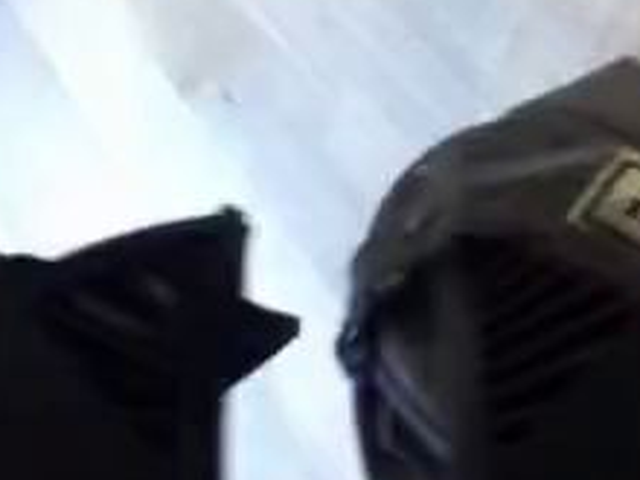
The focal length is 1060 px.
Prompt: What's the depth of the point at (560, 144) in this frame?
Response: 8.8 in.

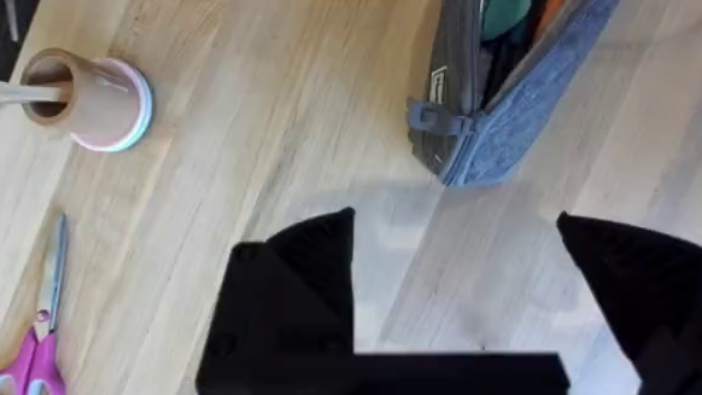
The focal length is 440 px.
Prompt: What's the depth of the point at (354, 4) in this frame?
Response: 14.1 in.

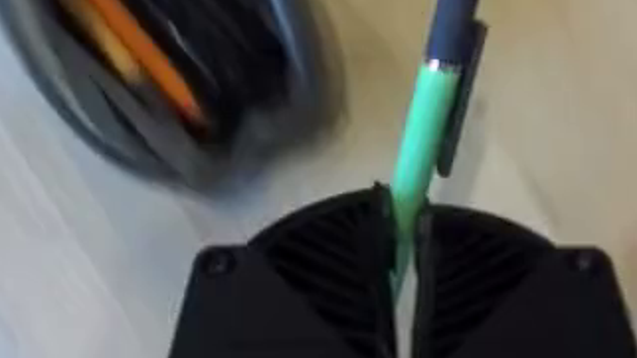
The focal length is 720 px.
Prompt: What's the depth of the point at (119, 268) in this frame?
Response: 13.5 in.

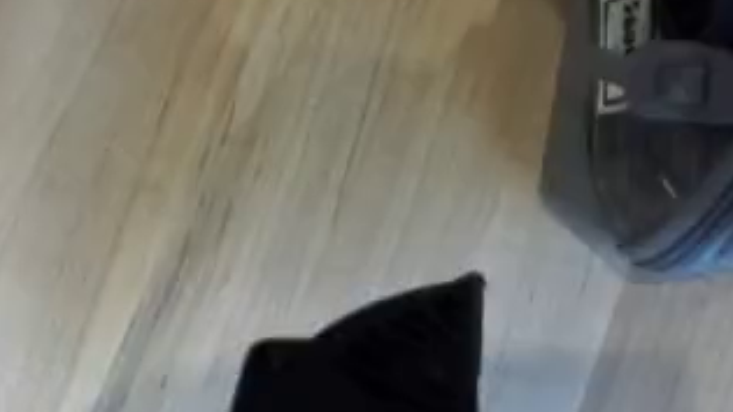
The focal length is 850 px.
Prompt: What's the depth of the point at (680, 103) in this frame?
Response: 7.5 in.

